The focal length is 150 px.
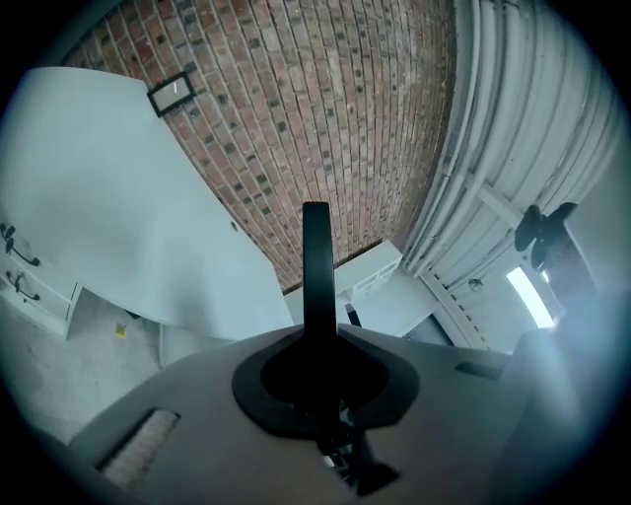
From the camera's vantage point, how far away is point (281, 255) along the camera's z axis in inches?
42.25

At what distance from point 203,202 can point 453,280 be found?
3350mm

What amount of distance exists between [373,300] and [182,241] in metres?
2.479

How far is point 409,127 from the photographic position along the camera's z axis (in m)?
0.612

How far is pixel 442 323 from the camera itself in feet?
7.084

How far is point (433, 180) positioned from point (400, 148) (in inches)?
28.43

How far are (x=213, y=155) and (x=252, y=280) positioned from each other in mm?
461

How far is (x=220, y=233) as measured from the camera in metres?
0.410

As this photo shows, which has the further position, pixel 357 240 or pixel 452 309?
pixel 452 309

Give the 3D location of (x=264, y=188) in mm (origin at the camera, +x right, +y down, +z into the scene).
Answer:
(-236, -269, 612)

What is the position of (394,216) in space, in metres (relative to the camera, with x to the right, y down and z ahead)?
(0.746, -0.324, 1.348)

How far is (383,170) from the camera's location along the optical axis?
0.809m

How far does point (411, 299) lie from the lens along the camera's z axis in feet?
7.180

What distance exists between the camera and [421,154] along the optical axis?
0.809 m

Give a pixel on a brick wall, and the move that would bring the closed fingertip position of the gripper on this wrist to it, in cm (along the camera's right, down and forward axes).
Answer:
(325, 118), offset (2.1, -56.0, 35.8)

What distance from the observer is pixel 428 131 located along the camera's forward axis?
2.178 ft

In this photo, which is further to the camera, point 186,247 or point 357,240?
point 357,240

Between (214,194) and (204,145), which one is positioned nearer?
(204,145)
